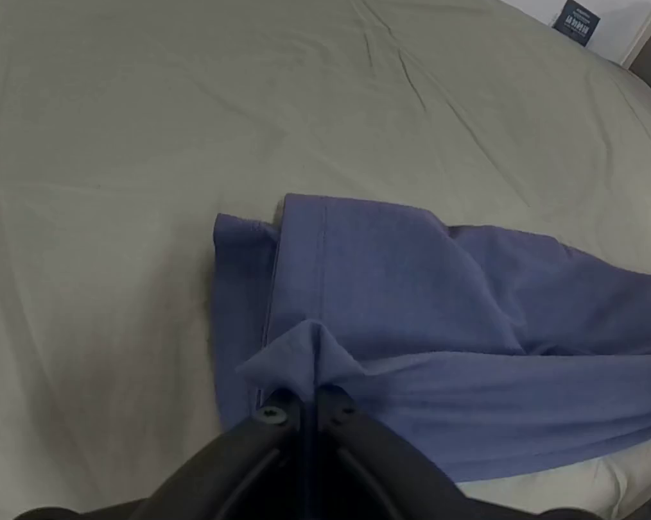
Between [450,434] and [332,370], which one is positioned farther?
[450,434]

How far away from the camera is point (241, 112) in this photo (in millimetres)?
224

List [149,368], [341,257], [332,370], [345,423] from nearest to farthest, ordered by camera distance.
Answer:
[345,423], [332,370], [149,368], [341,257]

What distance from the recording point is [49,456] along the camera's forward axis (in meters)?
0.102

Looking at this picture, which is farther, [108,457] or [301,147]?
[301,147]

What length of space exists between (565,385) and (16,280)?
26.9cm

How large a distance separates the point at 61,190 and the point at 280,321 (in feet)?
0.456

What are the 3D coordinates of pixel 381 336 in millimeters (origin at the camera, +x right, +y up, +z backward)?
(23, -32, -146)

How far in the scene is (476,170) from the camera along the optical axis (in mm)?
265

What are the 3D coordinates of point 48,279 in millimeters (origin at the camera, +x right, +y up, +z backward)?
(-127, -12, -136)

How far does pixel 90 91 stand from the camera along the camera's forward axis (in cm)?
20.0

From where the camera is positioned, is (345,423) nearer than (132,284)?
Yes

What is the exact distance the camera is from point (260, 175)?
0.661 feet

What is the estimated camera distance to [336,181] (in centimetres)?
21.5

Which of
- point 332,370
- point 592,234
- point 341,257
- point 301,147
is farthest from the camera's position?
point 592,234

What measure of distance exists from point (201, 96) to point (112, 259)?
0.443ft

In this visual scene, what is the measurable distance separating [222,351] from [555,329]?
0.175 m

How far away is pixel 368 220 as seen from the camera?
168 millimetres

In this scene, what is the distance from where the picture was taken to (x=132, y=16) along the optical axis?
10.25 inches

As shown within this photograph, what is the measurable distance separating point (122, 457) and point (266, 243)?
0.361ft

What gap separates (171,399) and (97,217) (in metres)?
0.098

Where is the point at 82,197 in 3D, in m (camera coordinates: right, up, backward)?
(-0.127, 0.031, -0.161)

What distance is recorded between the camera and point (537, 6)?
2.915 feet
